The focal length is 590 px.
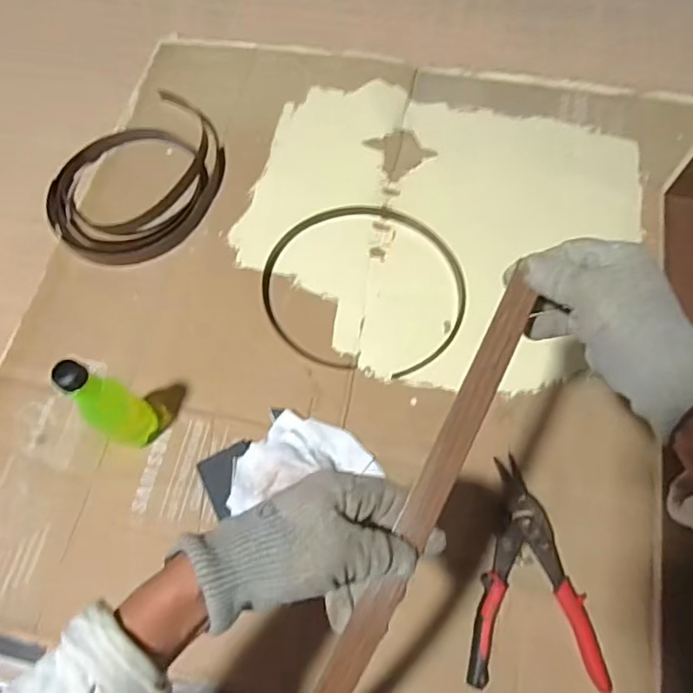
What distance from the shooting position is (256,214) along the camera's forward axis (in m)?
0.850

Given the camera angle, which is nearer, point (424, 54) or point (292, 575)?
point (292, 575)

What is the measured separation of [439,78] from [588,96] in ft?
0.770

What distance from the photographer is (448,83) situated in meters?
0.959

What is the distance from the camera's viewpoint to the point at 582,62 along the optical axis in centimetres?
100.8

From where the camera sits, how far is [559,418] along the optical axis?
743mm

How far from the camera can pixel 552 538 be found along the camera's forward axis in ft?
2.249

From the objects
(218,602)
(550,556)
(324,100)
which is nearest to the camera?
(218,602)

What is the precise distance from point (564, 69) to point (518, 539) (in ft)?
2.595

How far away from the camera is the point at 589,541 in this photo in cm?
69.0

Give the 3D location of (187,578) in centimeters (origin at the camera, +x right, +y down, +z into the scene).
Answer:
(-8.9, 12.8, 33.4)

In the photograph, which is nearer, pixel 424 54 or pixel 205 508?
pixel 205 508

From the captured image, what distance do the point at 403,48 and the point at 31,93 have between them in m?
0.645

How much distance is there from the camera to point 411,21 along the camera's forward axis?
104.3cm

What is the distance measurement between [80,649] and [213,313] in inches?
20.59

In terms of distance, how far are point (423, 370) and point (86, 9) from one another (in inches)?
34.74

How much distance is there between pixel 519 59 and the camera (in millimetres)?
1019

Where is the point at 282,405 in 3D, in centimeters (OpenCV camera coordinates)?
(-8.3, 7.2, 75.1)

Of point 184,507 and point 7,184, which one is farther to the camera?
point 7,184

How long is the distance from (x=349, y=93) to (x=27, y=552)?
2.596ft

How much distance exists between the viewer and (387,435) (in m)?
0.731

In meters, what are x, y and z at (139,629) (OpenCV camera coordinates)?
(-0.113, 0.151, 0.325)

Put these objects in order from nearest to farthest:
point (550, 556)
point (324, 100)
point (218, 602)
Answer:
point (218, 602)
point (550, 556)
point (324, 100)
